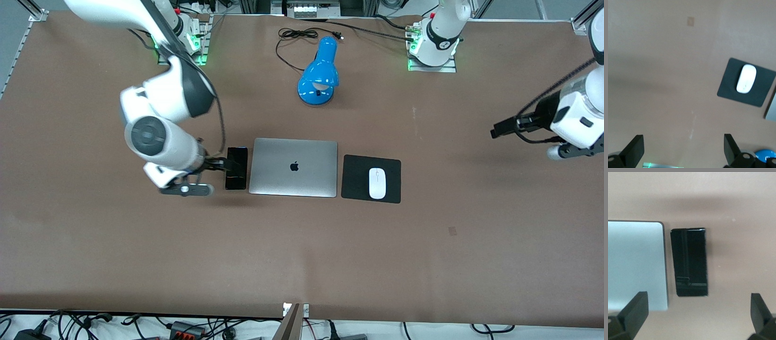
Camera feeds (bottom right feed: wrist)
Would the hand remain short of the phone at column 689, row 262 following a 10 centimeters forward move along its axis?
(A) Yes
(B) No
(A)

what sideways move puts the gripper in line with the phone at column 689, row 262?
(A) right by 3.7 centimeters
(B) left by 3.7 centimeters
(B)

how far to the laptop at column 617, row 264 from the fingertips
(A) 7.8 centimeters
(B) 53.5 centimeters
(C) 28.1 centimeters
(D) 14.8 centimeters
(C)

